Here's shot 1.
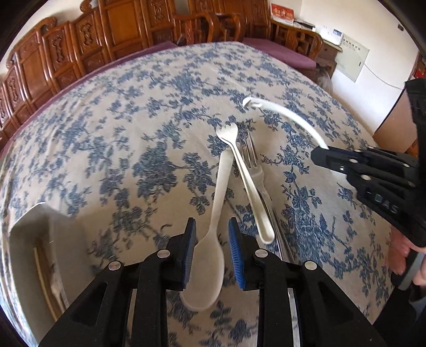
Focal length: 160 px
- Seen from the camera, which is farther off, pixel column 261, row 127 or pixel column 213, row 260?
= pixel column 261, row 127
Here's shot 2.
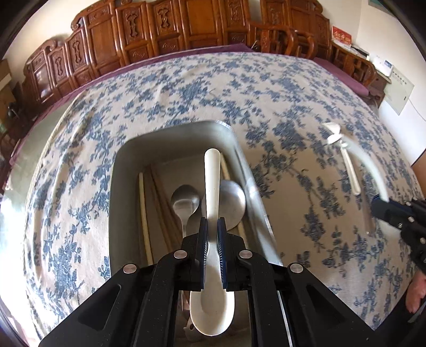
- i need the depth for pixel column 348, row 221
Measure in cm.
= 15.0
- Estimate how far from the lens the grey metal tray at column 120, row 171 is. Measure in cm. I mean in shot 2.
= 14.6
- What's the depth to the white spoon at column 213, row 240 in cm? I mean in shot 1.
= 13.5
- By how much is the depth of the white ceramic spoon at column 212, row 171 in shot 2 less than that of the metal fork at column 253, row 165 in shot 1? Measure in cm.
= 3.4
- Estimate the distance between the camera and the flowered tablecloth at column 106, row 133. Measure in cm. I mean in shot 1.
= 19.8
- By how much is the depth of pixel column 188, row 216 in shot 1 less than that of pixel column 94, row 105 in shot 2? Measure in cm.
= 16.9
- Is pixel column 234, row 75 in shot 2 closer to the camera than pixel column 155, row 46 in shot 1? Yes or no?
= Yes
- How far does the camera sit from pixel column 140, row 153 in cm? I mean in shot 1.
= 18.1
